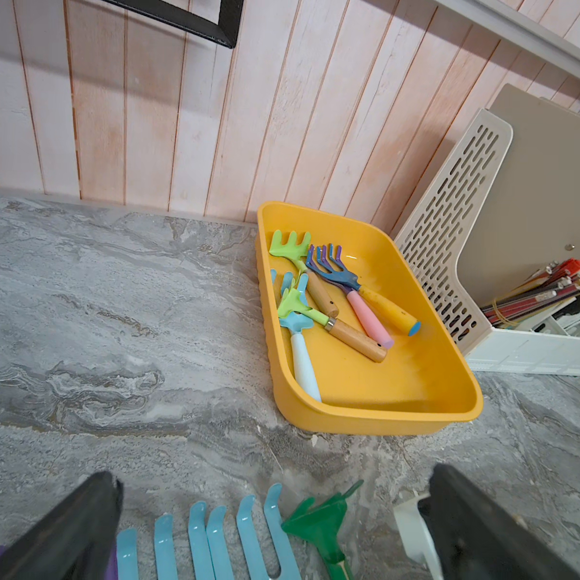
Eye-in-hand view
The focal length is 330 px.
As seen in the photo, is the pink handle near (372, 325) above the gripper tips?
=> Yes.
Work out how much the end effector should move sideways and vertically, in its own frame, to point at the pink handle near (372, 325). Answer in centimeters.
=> 14.1 cm to the right; 15.3 cm down.
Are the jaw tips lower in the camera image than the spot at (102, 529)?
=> No.
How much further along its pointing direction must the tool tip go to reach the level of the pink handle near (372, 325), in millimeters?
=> Approx. 331 mm.
